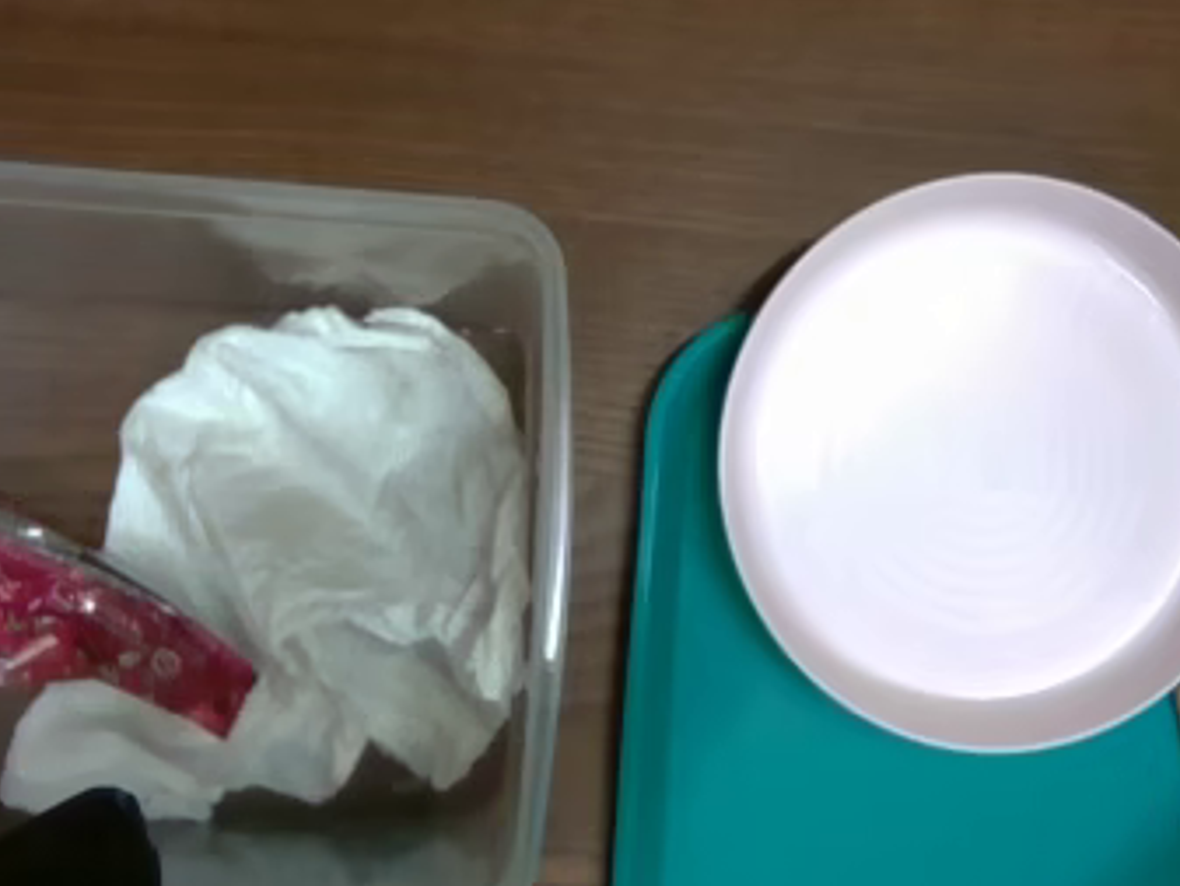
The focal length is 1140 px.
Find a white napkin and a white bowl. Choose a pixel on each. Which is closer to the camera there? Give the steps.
White napkin: pixel (323, 481), depth ≈ 34.9 cm
White bowl: pixel (999, 425), depth ≈ 39.0 cm
Compare the depths: 34.9 < 39.0
Closer to the camera: white napkin
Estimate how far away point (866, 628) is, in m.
0.38
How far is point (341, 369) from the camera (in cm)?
35.5
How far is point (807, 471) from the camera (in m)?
0.38
